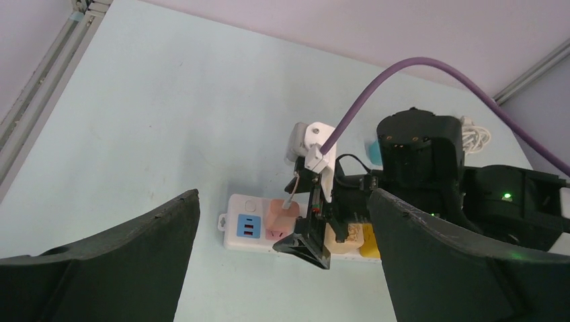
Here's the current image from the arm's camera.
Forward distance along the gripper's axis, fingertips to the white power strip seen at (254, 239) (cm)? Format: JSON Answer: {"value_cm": 10}
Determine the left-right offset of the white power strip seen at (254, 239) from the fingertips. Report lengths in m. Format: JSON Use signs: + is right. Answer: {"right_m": -0.05}
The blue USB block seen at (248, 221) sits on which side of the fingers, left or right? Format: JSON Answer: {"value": "left"}
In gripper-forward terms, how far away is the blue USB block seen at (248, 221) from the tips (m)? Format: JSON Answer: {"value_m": 0.13}
